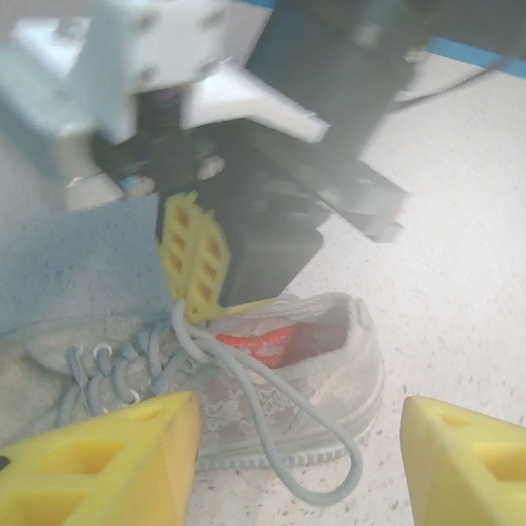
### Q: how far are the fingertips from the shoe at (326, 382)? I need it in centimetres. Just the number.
10.8

